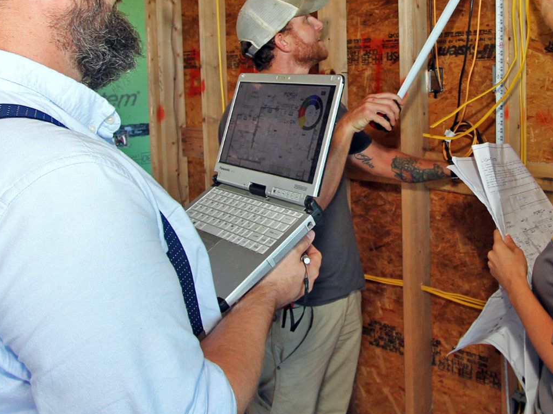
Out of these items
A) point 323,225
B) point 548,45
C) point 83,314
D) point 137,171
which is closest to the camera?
point 83,314

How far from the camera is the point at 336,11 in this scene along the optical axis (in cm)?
217

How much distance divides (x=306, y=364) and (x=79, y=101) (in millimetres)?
1455

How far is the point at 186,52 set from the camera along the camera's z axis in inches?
126

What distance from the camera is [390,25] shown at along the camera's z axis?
2090 millimetres

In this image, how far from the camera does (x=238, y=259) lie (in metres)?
1.10

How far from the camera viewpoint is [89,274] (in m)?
0.62

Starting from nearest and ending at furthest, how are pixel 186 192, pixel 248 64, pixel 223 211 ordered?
pixel 223 211
pixel 248 64
pixel 186 192

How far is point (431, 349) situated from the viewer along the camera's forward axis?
2.19 m

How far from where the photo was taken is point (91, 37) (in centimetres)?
85

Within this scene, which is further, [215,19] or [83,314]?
[215,19]

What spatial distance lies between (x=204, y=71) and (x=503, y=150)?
5.49 ft

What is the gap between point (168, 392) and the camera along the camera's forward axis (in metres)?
0.66

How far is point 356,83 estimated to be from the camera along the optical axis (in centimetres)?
225

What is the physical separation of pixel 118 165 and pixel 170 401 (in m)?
0.28

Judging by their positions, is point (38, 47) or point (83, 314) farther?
point (38, 47)

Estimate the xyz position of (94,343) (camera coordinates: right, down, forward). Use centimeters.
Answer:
(-19, 14, 62)

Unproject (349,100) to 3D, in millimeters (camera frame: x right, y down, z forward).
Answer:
(306, -447, 2276)

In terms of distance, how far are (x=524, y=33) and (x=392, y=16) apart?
0.57 meters

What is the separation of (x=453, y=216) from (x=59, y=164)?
1.66 metres

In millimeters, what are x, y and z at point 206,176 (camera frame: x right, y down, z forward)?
(-367, -167, 3014)

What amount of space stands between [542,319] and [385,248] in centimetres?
113

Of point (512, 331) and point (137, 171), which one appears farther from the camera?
point (512, 331)
